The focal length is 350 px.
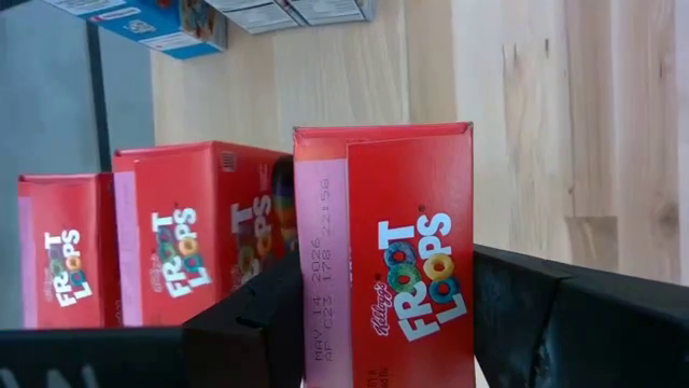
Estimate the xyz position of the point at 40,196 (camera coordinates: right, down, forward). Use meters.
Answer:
(-0.119, 0.000, 0.133)

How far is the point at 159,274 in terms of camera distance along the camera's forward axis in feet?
0.382

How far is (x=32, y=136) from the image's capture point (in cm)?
174.2

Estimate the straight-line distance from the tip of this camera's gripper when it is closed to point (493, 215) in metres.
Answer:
0.259

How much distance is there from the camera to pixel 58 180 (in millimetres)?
132

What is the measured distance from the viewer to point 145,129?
1.521 metres

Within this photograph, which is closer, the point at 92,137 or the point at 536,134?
the point at 536,134

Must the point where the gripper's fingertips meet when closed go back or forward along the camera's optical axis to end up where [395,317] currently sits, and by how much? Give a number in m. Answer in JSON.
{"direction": "back", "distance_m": 0.026}

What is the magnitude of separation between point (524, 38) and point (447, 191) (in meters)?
0.312

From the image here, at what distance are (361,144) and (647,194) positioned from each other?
1.084ft

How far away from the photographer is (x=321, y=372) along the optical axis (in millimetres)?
84

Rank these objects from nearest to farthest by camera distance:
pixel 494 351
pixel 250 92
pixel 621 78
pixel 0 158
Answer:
pixel 494 351
pixel 250 92
pixel 621 78
pixel 0 158

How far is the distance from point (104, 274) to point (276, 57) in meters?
0.168

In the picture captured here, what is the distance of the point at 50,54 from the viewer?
168.0 centimetres

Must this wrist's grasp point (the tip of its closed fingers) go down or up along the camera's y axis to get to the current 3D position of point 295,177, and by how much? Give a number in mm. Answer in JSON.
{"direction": "up", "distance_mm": 24}

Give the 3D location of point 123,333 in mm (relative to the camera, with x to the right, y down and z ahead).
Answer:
(-23, 14, 35)

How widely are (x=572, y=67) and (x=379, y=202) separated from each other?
12.60 inches

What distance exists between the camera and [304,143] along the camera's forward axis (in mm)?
84

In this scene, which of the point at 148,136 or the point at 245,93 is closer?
the point at 245,93

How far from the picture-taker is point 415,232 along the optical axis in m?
0.082

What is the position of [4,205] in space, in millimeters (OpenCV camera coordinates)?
(-1813, 41, 1826)

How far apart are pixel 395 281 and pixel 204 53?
0.772 feet

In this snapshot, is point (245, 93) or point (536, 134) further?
point (536, 134)

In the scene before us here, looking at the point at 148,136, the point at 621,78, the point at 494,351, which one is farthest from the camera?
the point at 148,136

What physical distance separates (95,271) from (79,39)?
80.43 inches

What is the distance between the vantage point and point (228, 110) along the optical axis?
9.76 inches

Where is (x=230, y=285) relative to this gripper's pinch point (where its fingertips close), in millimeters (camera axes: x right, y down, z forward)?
(-50, 10, 8)
